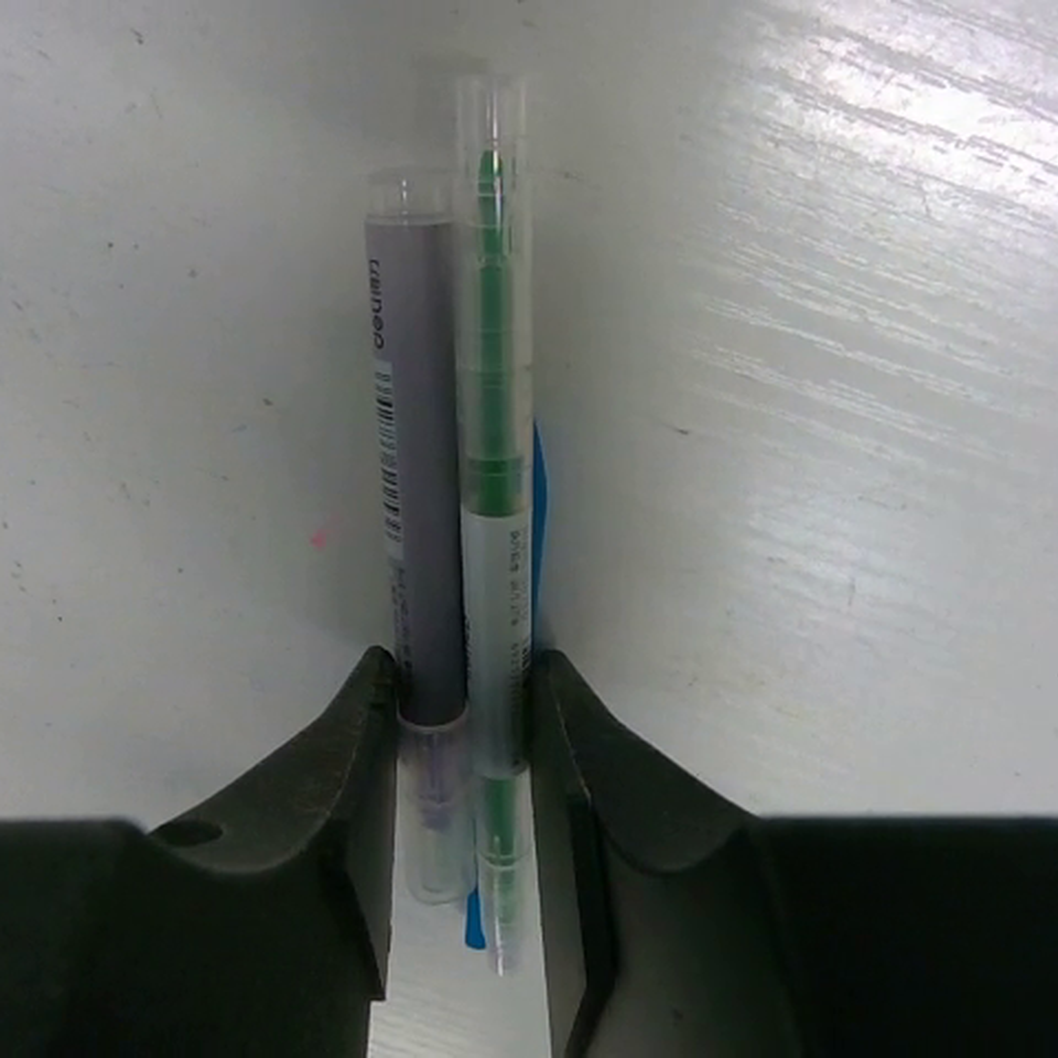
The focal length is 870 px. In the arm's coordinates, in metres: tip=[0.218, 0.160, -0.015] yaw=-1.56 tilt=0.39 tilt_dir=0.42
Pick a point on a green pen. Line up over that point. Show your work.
Green pen: pixel (494, 210)
Spot straight below the gripper: (466, 670)
Offset right in the image ≈ 0.005 m
Offset up in the image ≈ 0.076 m
Image right, in the arm's axes = (cos(yaw), sin(yaw)) = (cos(-1.56), sin(-1.56)) = (0.011, -1.000)
Image up, in the arm's axes = (-sin(yaw), cos(yaw)) = (1.000, 0.011)
Move = offset right × image right + offset up × image up = 0.005 × (0.011, -1.000) + 0.076 × (1.000, 0.011) = (0.076, -0.004) m
Goal = tip + move = (0.218, 0.160) + (0.076, -0.004) = (0.294, 0.156) m
Distance to move = √(0.076² + (-0.004)²) = 0.076 m
Already lined up (within 0.02 m)? 0.076 ≥ 0.02, so no
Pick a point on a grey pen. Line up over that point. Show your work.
Grey pen: pixel (411, 199)
Spot straight below the gripper: (466, 670)
Offset right in the image ≈ -0.006 m
Offset up in the image ≈ 0.077 m
Image right, in the arm's axes = (cos(yaw), sin(yaw)) = (cos(-1.56), sin(-1.56)) = (0.011, -1.000)
Image up, in the arm's axes = (-sin(yaw), cos(yaw)) = (1.000, 0.011)
Move = offset right × image right + offset up × image up = -0.006 × (0.011, -1.000) + 0.077 × (1.000, 0.011) = (0.077, 0.007) m
Goal = tip + move = (0.218, 0.160) + (0.077, 0.007) = (0.295, 0.167) m
Distance to move = √(0.077² + 0.007²) = 0.077 m
Already lined up (within 0.02 m)? 0.077 ≥ 0.02, so no
